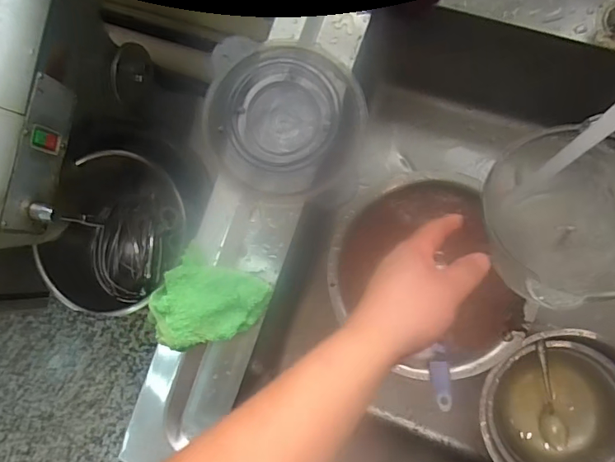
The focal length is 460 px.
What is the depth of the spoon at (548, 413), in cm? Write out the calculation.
Edge pixels: (537, 343), (563, 448)
True size across the view ≈ 14.8 cm
Apparent size = √((563 − 537)² + (448 − 343)²) = 108 px
Depth = focal length × true size ÷ apparent size = 460 × 14.8 ÷ 108 = 63.0 cm
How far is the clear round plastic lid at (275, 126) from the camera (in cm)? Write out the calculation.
Edge pixels: (203, 116), (366, 116)
True size across the view ≈ 17.7 cm
Apparent size = 366 − 203 = 163 px
Depth = focal length × true size ÷ apparent size = 460 × 17.7 ÷ 163 = 50.0 cm
